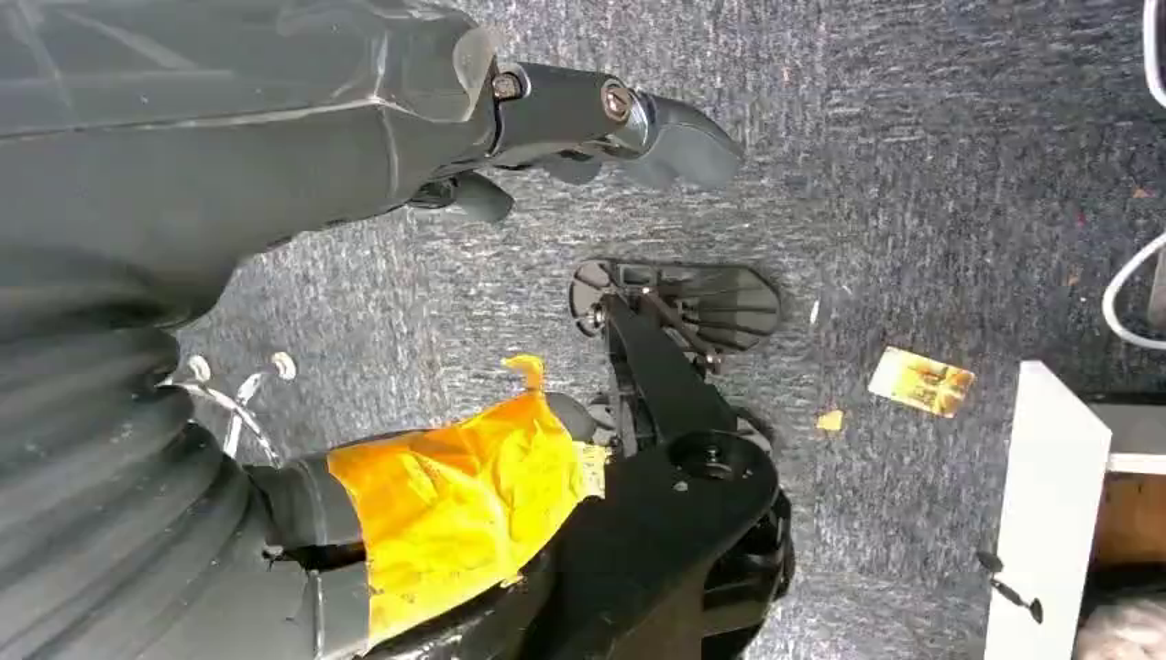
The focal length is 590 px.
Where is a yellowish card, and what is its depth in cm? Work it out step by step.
Pixel: (916, 381)
Opposite edges: (914, 406), (929, 359)
Size in the image = √((929 - 914)² + (406 - 359)²) = 49 px
Actual size ≈ 5.3 cm
Distance from the camera = focal length × actual size / size in the image = 590 × 5.3 / 49 = 63.8 cm
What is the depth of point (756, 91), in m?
0.577
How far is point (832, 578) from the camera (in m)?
0.720
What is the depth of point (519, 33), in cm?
64.0
